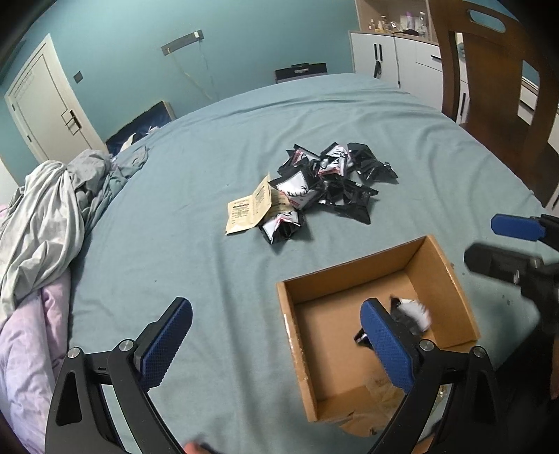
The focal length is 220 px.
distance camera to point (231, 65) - 1.235 m
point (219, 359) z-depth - 0.221 m
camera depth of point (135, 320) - 0.268 m
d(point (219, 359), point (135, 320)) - 0.162 m
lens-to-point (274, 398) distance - 0.186 m
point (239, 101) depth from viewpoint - 0.717 m
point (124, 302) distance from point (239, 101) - 0.784 m
